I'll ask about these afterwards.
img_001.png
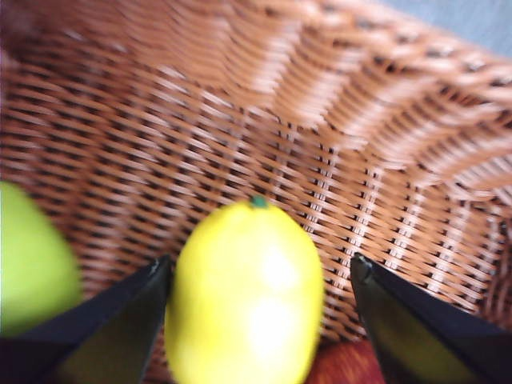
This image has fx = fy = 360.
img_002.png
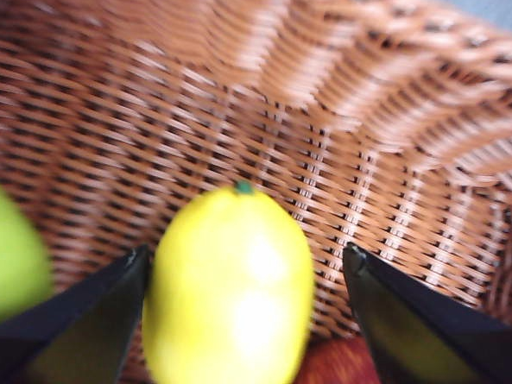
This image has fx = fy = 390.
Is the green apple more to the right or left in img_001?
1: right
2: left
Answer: 2
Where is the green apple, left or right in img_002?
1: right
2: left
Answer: 2
